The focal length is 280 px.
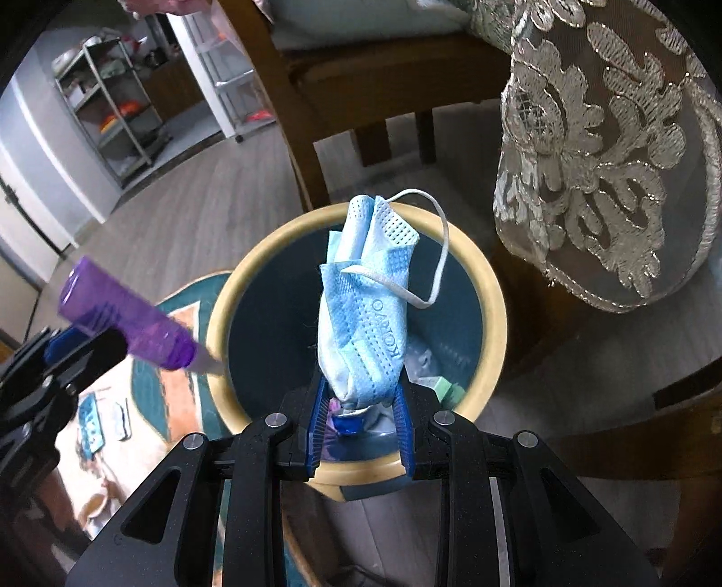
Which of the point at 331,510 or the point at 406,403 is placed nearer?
the point at 406,403

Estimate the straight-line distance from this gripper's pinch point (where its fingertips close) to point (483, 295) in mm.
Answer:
129

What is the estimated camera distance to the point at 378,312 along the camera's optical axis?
0.103m

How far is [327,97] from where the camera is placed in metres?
0.219

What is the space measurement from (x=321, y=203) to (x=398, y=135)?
2.299 feet

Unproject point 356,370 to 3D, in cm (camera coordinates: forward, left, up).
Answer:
(9.4, 0.2, -2.5)

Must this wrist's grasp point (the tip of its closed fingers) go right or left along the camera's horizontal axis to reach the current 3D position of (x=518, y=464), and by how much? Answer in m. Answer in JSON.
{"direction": "right", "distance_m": 0.040}

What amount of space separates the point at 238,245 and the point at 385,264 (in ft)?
2.297

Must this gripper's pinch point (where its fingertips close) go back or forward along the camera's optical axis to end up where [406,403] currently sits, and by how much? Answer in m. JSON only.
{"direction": "back", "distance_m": 0.041}

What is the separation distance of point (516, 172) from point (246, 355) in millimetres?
282

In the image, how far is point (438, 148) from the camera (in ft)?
2.509

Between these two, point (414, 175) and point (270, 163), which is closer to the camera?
point (414, 175)

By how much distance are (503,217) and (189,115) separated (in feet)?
10.912

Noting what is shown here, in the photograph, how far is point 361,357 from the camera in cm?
9.7

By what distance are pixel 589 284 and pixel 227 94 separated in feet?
5.198

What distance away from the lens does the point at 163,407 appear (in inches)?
9.27

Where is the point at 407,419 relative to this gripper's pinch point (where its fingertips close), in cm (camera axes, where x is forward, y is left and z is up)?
(-4.9, -1.3, -0.1)

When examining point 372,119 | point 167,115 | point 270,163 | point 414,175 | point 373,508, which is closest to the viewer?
point 372,119

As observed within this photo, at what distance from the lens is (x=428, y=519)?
0.316 meters

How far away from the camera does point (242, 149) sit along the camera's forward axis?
106.4 centimetres

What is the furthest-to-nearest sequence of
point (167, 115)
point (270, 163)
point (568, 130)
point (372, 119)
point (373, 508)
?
point (167, 115)
point (270, 163)
point (373, 508)
point (372, 119)
point (568, 130)

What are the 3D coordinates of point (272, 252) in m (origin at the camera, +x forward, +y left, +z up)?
(0.281, 0.095, 0.048)

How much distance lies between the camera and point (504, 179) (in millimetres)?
164

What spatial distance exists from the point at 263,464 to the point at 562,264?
18.2cm

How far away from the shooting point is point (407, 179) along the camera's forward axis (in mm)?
704

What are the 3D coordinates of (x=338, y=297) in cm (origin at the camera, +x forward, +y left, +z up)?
(10.0, 0.9, 0.0)

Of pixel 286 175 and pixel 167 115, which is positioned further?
pixel 167 115
